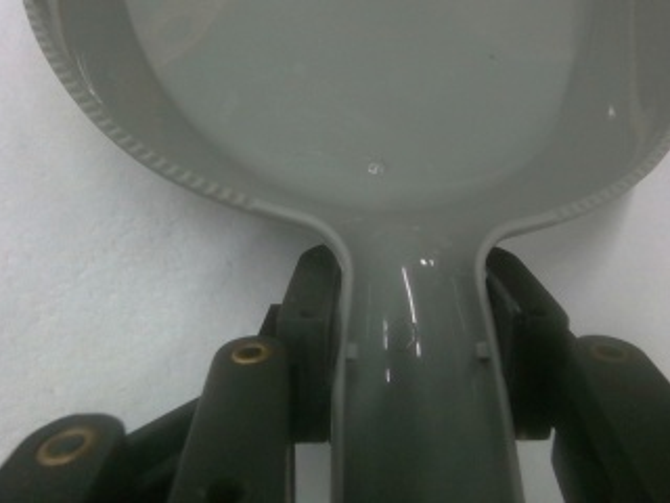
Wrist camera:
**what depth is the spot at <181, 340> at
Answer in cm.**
11 cm

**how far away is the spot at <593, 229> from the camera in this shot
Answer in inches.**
5 in

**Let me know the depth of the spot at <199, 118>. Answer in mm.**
116 mm

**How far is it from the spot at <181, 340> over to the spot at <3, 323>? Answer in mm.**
42 mm

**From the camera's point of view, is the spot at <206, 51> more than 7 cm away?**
yes

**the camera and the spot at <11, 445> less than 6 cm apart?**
no

